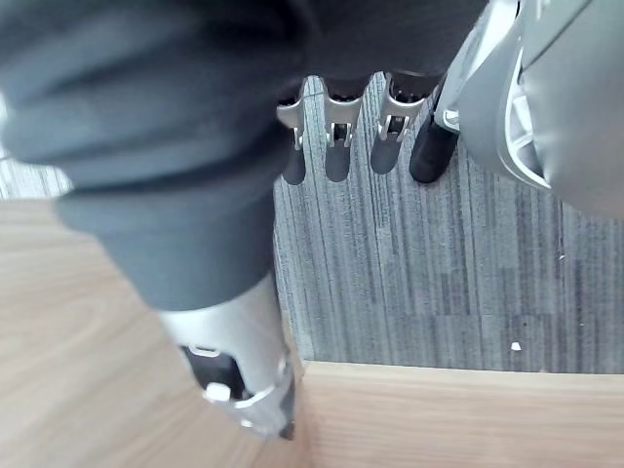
Is the point at x=571, y=88 located more distant from the camera compared to the point at x=265, y=376?
Yep
What's the distance to the point at x=313, y=310 from the camera position, in cm? Tell me briefly.
The depth of the point at x=313, y=310 is 68.5 cm.
Estimate how far from the lens the point at x=330, y=332 is. In cm, please. Tell me briefly.
The point at x=330, y=332 appears at a camera distance of 68.2 cm.
Range to the point at x=16, y=61, in cm? Tell me briefly.
Along the camera's viewing axis, the point at x=16, y=61 is 3.9 cm out.
How much distance separates the camera from the point at x=182, y=384, in cm? Tell me briefly.
The estimated depth of the point at x=182, y=384 from the camera is 37.6 cm.
